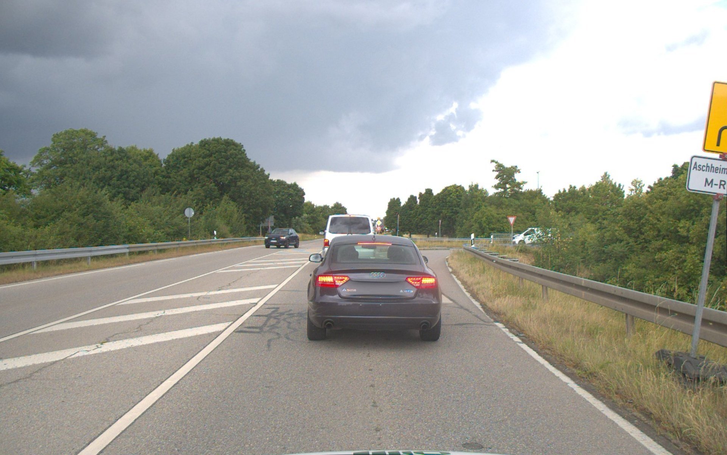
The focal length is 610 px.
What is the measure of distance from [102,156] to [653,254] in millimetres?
56388

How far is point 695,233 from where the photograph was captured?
2469cm

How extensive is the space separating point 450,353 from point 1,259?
46.3ft

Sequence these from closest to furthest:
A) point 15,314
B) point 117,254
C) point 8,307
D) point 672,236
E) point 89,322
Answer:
point 89,322 → point 15,314 → point 8,307 → point 117,254 → point 672,236

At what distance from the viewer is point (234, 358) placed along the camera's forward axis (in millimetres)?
7199

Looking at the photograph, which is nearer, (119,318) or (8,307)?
(119,318)

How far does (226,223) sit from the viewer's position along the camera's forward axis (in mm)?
59620

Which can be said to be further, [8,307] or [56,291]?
[56,291]

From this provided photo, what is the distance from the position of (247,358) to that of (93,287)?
954cm

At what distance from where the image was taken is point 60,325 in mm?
9317

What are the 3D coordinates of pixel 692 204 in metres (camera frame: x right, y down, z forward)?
(14.14, -0.80, 26.75)

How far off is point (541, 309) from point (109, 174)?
2368 inches

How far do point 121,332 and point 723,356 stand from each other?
7531 millimetres

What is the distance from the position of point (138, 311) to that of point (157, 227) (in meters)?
27.2

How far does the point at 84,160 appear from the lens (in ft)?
212

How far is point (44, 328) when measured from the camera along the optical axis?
9.02 m

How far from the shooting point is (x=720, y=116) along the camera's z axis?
554 centimetres

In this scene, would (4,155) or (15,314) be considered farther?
(4,155)

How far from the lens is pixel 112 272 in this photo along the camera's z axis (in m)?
20.2

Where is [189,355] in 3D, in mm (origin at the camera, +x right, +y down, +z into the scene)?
(-2149, 1496, 7321)

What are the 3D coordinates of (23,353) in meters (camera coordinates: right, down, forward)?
(-4.14, 1.48, 7.31)

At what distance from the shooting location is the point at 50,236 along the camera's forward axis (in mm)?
23850

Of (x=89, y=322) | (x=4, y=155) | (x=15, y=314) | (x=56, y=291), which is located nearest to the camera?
(x=89, y=322)
